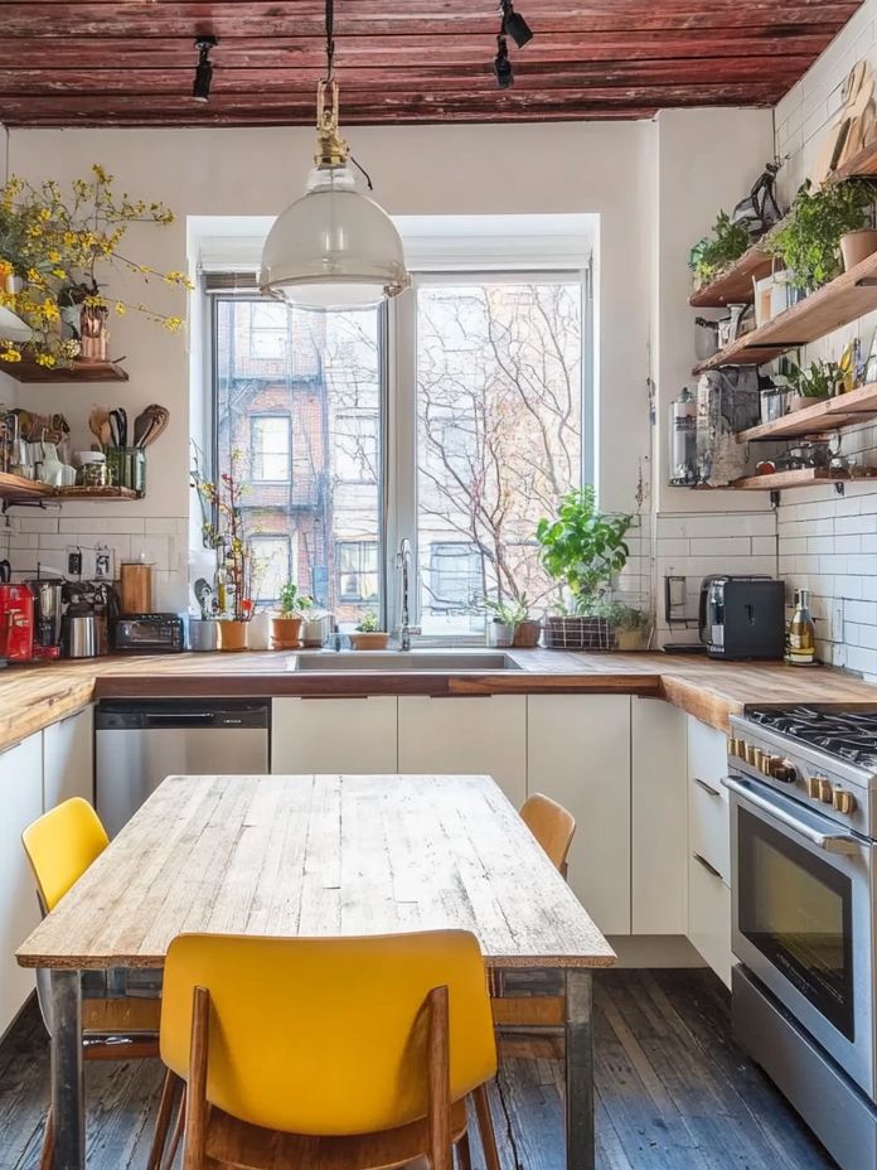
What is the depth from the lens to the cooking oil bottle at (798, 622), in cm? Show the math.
Edges: (803, 589), (800, 665)
True size parallel to the image plane ≈ 25.8 cm
Size in the image = sqrt((803 - 800)^2 + (665 - 589)^2) = 76 px
Focal length ≈ 960 px
Depth = focal length * true size / size in the image = 960 * 25.8 / 76 = 325.9 cm
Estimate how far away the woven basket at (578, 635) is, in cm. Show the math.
Edges: (542, 633), (614, 633)
True size parallel to the image plane ≈ 28.0 cm
Size in the image = 614 - 542 = 72 px
Depth = focal length * true size / size in the image = 960 * 28.0 / 72 = 373.3 cm
